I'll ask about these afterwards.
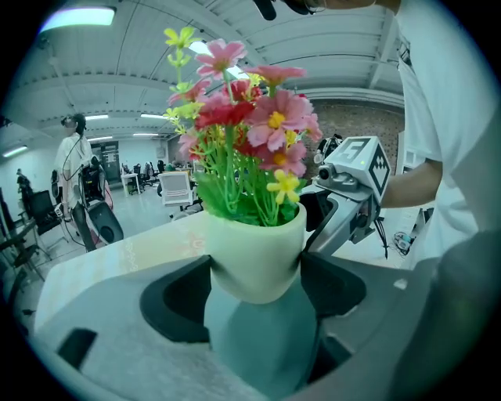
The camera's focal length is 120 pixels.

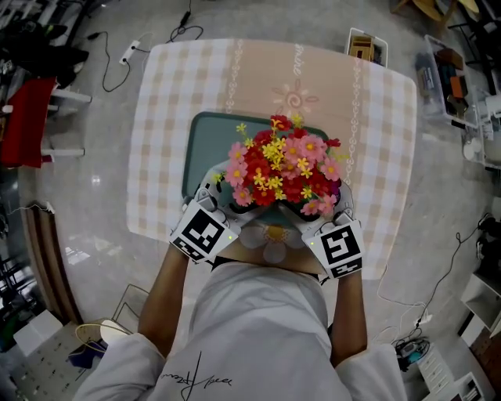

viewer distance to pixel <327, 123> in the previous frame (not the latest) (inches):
83.0
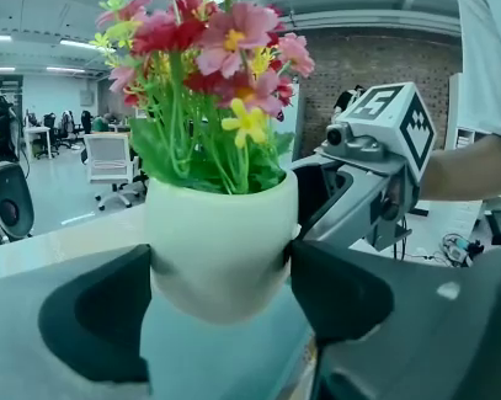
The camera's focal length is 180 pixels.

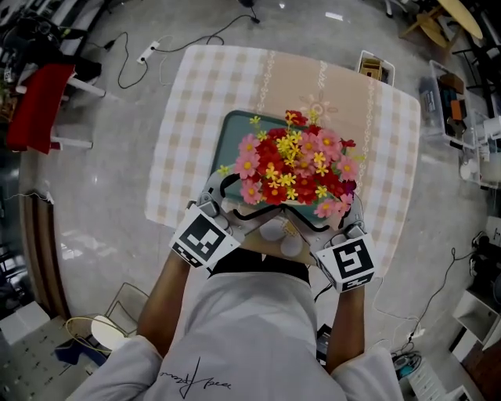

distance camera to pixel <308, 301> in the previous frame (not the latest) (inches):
3.6
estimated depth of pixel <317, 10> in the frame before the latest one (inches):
77.6
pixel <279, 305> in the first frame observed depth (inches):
5.2
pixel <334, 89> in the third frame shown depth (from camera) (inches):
92.8
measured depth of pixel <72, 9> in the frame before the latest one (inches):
43.4
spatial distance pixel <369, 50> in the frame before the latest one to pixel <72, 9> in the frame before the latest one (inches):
189.3
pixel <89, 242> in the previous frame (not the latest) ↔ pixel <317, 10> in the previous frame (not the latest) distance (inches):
147.8
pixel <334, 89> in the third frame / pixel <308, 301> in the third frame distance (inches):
119.9
